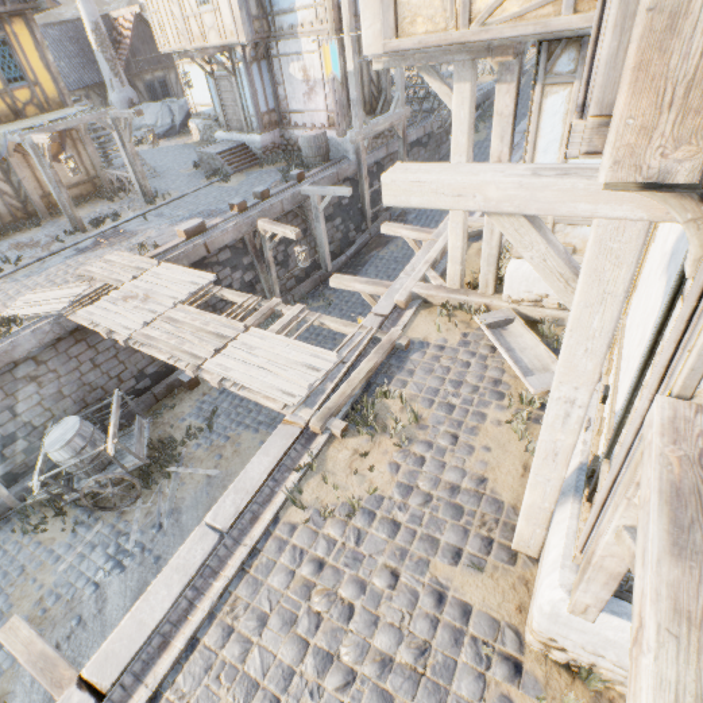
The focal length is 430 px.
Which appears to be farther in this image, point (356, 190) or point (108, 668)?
point (356, 190)

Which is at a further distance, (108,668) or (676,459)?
(108,668)

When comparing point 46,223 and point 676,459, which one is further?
point 46,223

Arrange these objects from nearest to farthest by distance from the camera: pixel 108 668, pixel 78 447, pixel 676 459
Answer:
pixel 676 459 → pixel 108 668 → pixel 78 447

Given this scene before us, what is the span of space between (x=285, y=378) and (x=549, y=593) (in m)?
4.45

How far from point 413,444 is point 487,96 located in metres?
22.9

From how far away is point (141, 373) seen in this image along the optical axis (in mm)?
11497

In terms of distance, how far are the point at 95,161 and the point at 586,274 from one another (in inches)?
757

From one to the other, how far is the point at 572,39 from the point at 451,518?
5799 mm

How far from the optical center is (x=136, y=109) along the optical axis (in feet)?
42.5

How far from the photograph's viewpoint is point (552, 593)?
3.34m

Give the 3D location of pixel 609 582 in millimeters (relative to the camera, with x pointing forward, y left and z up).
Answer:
(2831, -1635, -1479)

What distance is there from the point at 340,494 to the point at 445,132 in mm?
20441

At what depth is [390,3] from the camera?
17.8 ft

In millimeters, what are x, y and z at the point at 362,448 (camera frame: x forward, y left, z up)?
(5791, -125, -1312)

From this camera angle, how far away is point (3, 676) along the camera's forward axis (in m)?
6.85

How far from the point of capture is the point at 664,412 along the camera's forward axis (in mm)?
2026

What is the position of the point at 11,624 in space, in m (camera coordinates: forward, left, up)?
(4.68, 3.95, -3.16)

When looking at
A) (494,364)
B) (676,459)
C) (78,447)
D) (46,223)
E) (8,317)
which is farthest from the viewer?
(46,223)

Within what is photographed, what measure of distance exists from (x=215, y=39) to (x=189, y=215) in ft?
24.2

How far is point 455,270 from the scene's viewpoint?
7911 millimetres

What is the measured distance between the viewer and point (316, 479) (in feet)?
18.0

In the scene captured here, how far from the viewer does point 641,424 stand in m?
2.45
